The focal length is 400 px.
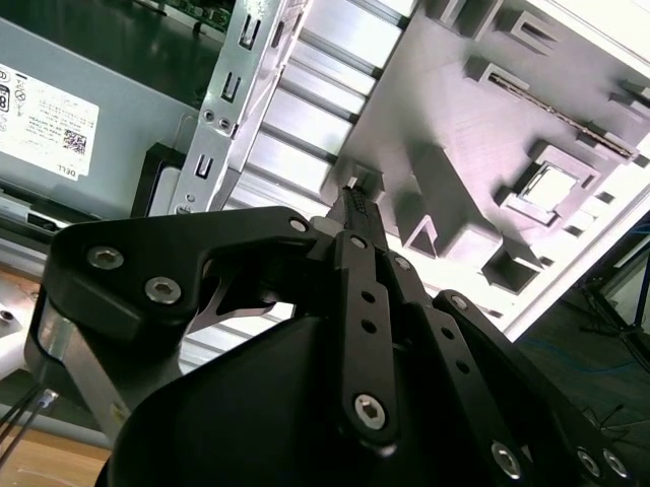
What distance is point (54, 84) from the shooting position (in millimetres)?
175

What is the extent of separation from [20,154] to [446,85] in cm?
28.4

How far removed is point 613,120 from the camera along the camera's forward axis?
1.061 ft

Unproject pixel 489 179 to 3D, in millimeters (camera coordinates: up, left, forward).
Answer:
(54, -146, 355)

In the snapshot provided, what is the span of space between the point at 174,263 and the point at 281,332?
0.026 metres

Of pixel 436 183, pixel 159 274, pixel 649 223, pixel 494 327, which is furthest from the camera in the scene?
pixel 649 223

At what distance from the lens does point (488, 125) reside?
1.082ft

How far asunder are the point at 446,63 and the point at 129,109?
0.767 ft

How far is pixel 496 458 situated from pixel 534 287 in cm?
40.9

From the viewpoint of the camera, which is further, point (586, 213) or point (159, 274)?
point (586, 213)

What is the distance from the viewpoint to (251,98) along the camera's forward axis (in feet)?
0.561

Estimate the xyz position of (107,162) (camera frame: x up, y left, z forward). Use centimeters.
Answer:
(3.8, 10.5, 19.3)

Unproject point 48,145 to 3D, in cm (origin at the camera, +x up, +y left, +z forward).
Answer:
(4.5, 13.2, 19.0)

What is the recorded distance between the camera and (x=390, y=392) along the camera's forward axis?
0.236 feet

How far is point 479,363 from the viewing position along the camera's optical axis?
0.358ft

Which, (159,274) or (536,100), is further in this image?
(536,100)

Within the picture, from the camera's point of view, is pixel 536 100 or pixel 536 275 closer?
pixel 536 100

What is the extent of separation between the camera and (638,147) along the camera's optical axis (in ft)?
1.118

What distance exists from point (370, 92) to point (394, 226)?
12.7 centimetres

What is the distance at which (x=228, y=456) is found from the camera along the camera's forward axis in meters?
0.056

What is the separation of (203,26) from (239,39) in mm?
174

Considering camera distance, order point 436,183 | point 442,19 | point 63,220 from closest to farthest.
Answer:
point 63,220 < point 442,19 < point 436,183

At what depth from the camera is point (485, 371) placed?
10.7cm
